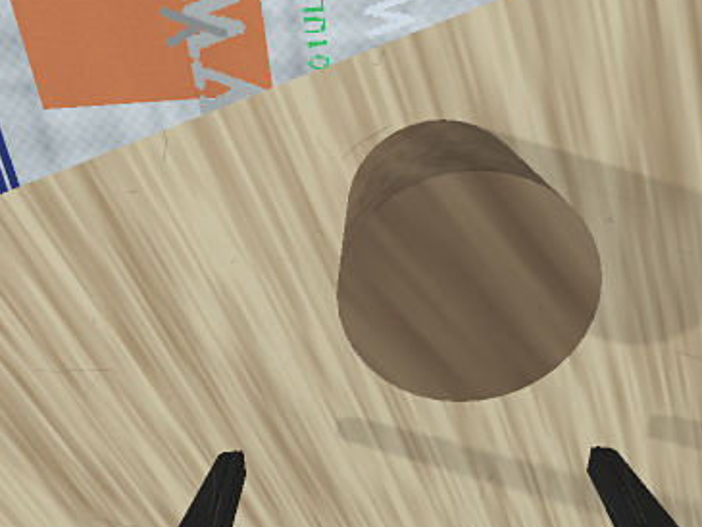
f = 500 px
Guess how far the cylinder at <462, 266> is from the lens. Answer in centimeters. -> 6.9
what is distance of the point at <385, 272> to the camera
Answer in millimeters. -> 69
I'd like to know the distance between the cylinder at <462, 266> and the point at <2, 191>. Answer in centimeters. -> 9.3
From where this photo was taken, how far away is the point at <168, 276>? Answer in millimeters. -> 110
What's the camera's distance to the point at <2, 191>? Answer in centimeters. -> 10.3
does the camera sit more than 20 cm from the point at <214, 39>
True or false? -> false
